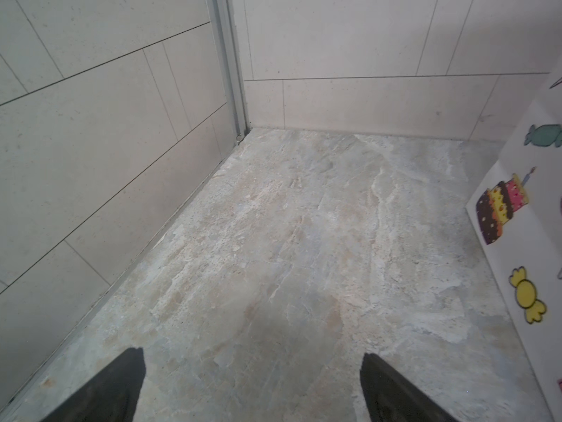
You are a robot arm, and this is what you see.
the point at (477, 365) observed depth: 7.1 in.
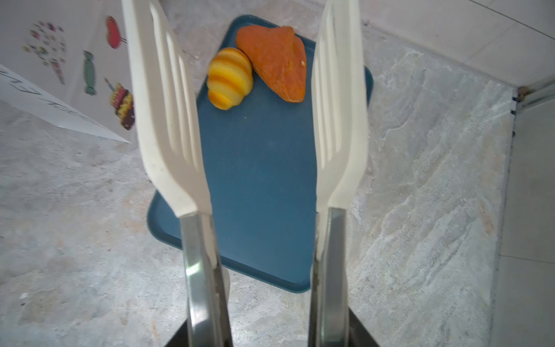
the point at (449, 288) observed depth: 12.8 in.
